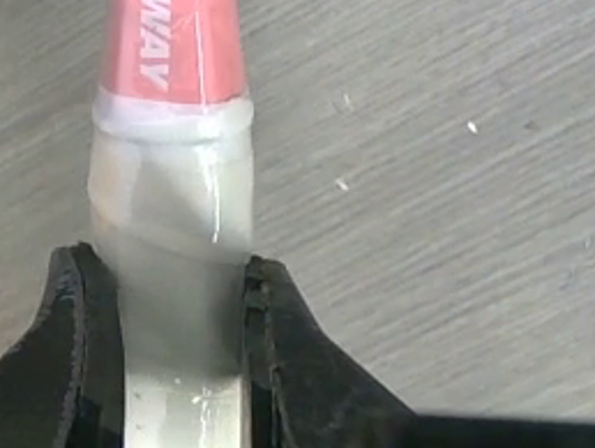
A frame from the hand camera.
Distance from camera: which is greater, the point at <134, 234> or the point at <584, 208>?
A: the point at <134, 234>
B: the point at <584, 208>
B
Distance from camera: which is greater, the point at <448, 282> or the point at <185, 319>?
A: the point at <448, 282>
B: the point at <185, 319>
A
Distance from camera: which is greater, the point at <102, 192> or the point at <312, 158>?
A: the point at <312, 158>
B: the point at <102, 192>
A
